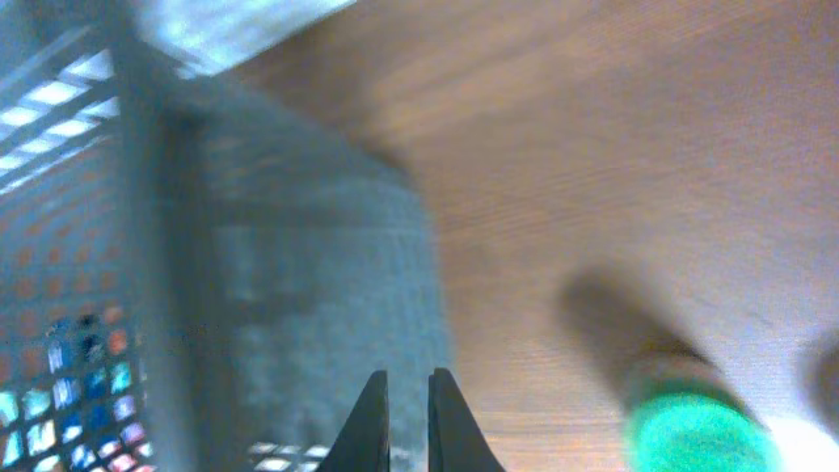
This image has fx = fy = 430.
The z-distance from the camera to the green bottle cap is 8.7 in.
